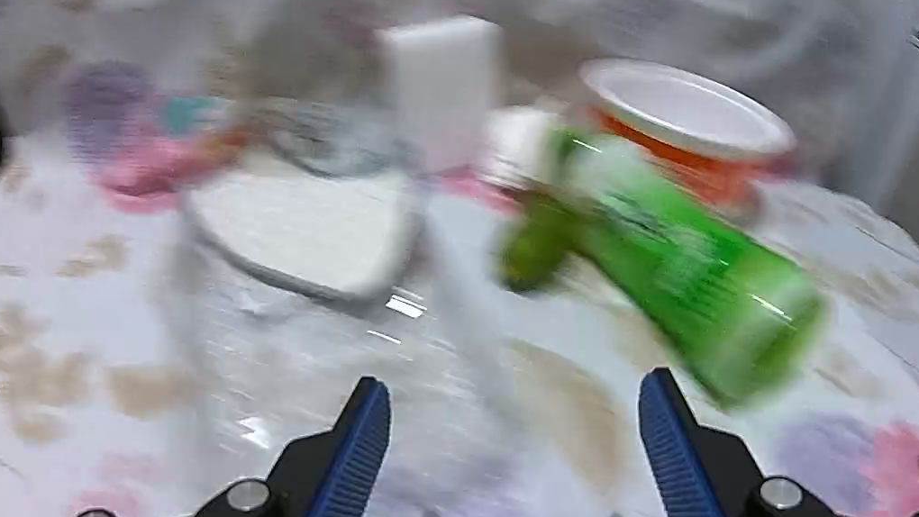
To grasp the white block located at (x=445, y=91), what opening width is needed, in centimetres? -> 7.3
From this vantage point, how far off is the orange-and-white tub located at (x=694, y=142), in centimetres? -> 31.5
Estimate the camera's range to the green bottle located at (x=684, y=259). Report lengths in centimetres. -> 24.4
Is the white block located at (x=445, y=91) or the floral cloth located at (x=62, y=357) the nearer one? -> floral cloth
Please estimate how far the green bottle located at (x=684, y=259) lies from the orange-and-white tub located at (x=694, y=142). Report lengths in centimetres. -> 10.4
